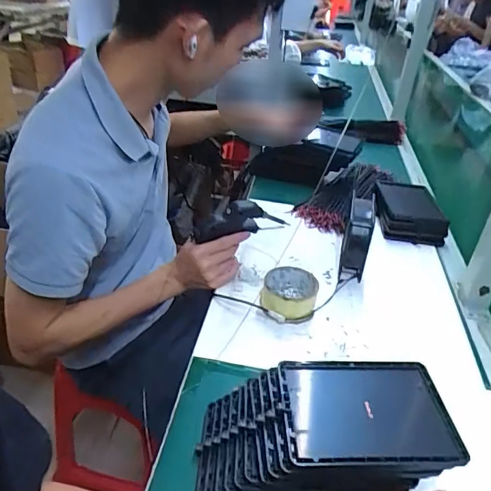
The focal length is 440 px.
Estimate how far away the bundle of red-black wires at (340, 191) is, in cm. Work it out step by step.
Endpoints: (371, 164), (312, 227)
Actual size: about 20.7 cm
Size in the image = sqrt((371 - 312)^2 + (227 - 164)^2) = 86 px
Depth = focal length * actual size / size in the image = 440 * 20.7 / 86 = 105.9 cm
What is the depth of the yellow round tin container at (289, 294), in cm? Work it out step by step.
Endpoints: (260, 293), (317, 293)
Actual size: about 9.1 cm
Size in the image = 317 - 260 = 57 px
Depth = focal length * actual size / size in the image = 440 * 9.1 / 57 = 70.2 cm
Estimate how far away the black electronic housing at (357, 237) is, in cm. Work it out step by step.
Endpoints: (360, 197), (340, 283)
Actual size: about 15.7 cm
Size in the image = sqrt((360 - 340)^2 + (283 - 197)^2) = 88 px
Depth = focal length * actual size / size in the image = 440 * 15.7 / 88 = 78.5 cm
